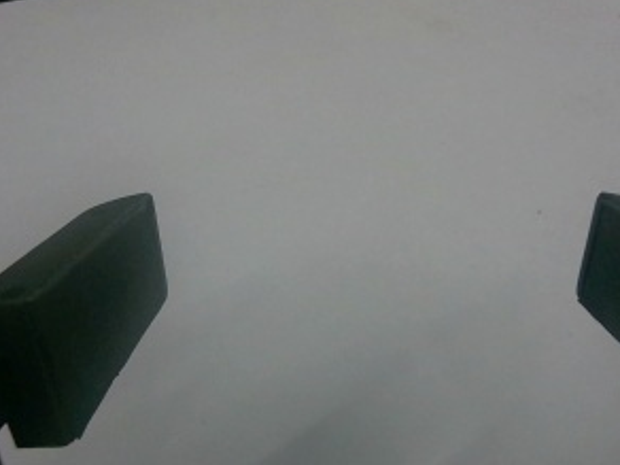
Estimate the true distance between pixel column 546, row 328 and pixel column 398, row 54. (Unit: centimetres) 20.4 cm.
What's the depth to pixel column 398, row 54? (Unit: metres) 0.289 m.
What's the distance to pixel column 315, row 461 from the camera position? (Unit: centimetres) 12.4 cm.
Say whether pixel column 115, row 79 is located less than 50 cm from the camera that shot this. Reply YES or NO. YES.
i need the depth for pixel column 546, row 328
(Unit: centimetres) 14.8 cm.
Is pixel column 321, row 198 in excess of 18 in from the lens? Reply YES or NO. NO.
